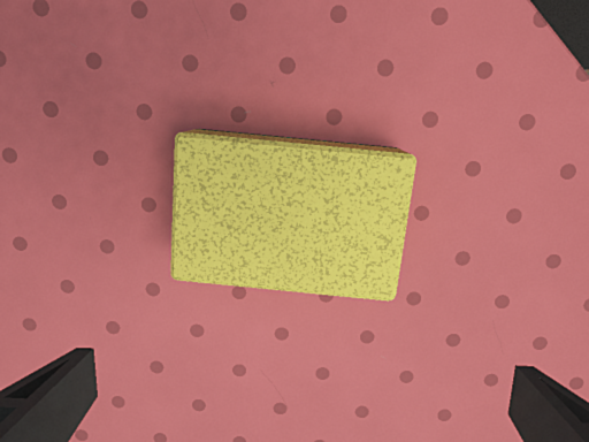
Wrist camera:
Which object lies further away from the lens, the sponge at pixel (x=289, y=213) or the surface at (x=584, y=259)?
surface at (x=584, y=259)
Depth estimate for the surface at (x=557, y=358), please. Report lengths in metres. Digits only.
0.27
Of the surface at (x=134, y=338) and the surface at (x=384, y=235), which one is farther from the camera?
surface at (x=134, y=338)
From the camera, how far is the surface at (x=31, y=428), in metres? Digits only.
0.10
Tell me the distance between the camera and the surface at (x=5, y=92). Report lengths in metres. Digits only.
0.25
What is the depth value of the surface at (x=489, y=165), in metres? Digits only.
0.25
